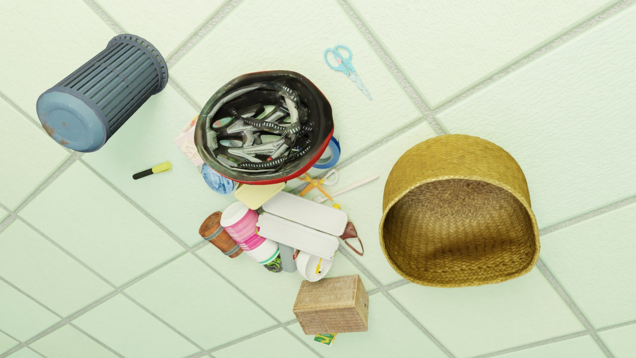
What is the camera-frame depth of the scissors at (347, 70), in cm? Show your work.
Edge pixels: (323, 57), (372, 97)
Physical size across the line of sight ≈ 12.4 cm
Size in the image = √((372 - 323)² + (97 - 57)²) = 63 px
Focal length ≈ 460 px
Depth = focal length · physical size / size in the image = 460 · 12.4 / 63 = 90.5 cm
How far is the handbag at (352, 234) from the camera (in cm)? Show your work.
Edge pixels: (349, 221), (361, 256)
Physical size across the line of sight ≈ 9.4 cm
Size in the image = √((361 - 349)² + (256 - 221)²) = 37 px
Depth = focal length · physical size / size in the image = 460 · 9.4 / 37 = 116.9 cm
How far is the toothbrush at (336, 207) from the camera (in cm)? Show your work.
Edge pixels: (337, 203), (319, 272)
Physical size across the line of sight ≈ 17.6 cm
Size in the image = √((337 - 319)² + (272 - 203)²) = 71 px
Depth = focal length · physical size / size in the image = 460 · 17.6 / 71 = 114.0 cm
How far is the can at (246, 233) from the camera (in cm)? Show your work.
Edge pixels: (227, 207), (274, 259)
Physical size across the line of sight ≈ 18.1 cm
Size in the image = √((274 - 227)² + (259 - 207)²) = 70 px
Depth = focal length · physical size / size in the image = 460 · 18.1 / 70 = 118.9 cm
